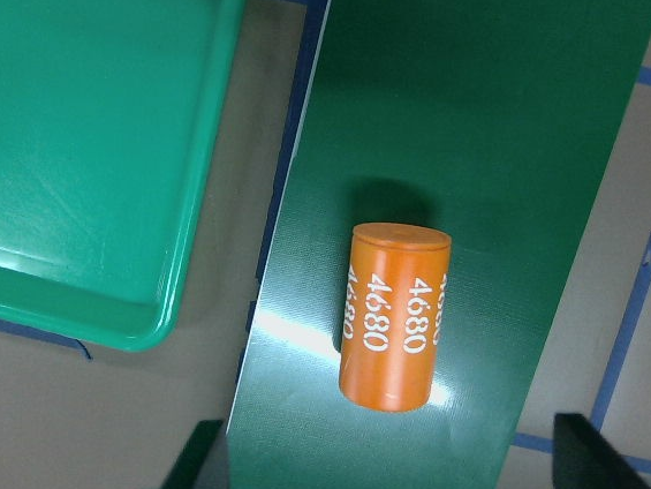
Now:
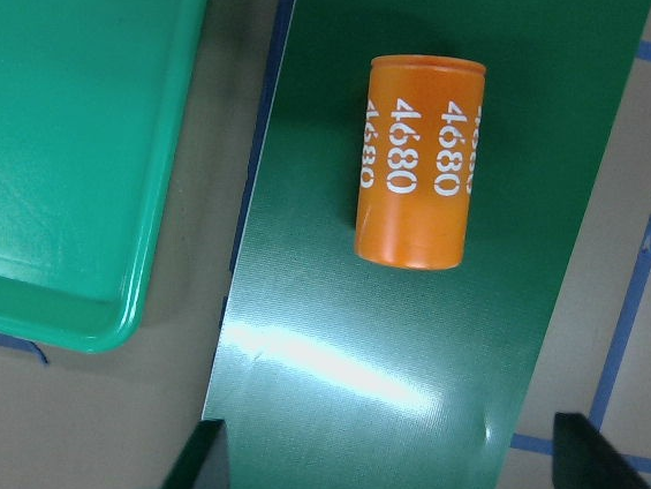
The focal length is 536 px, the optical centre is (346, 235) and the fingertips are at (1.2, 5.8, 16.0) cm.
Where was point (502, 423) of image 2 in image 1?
[500, 431]
